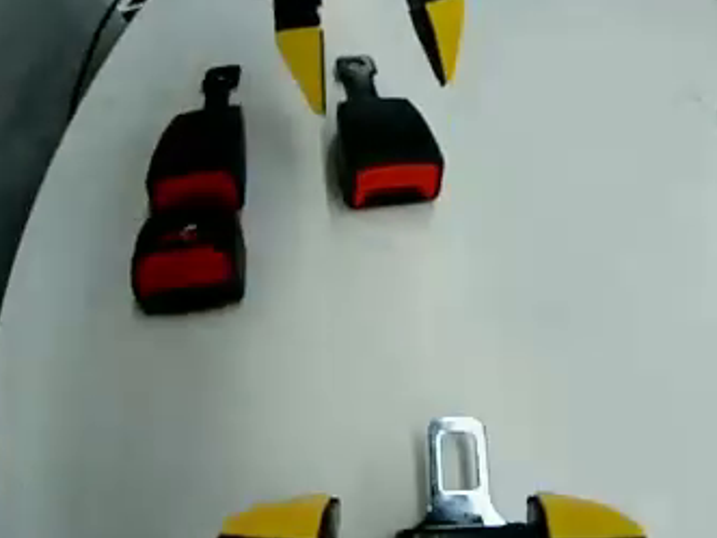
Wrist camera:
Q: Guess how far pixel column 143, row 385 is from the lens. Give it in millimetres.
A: 182
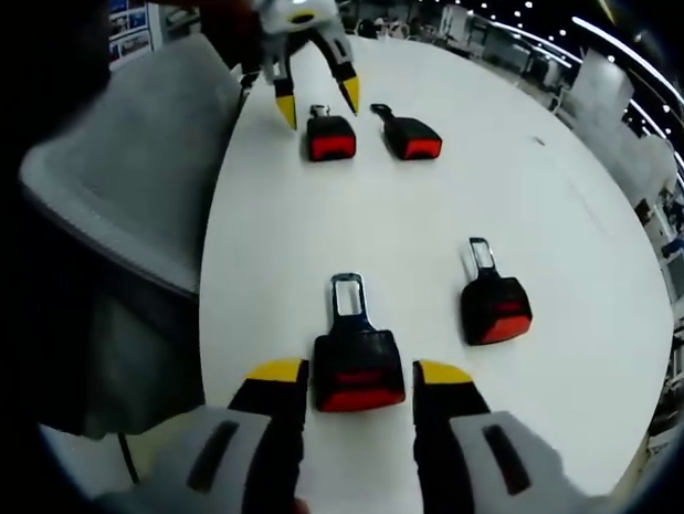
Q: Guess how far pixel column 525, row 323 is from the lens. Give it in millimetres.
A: 127
